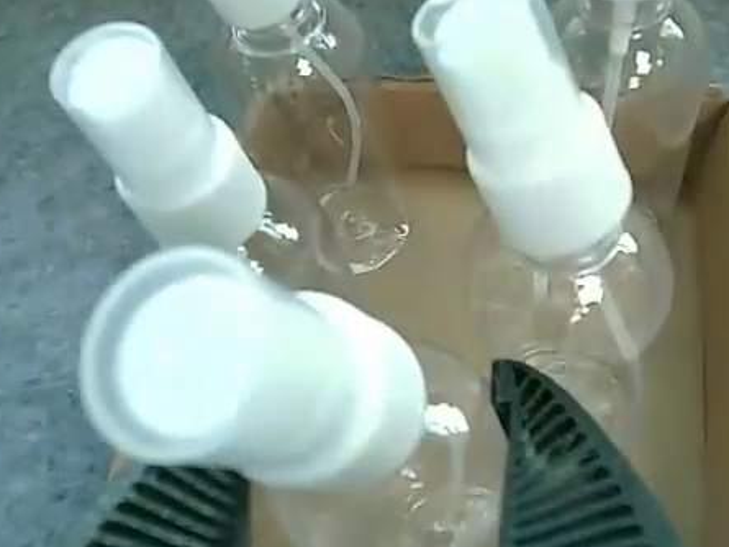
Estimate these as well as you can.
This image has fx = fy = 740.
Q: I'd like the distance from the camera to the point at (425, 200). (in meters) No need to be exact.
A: 0.26
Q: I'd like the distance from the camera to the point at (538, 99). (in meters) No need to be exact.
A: 0.10
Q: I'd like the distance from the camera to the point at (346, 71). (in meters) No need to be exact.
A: 0.18
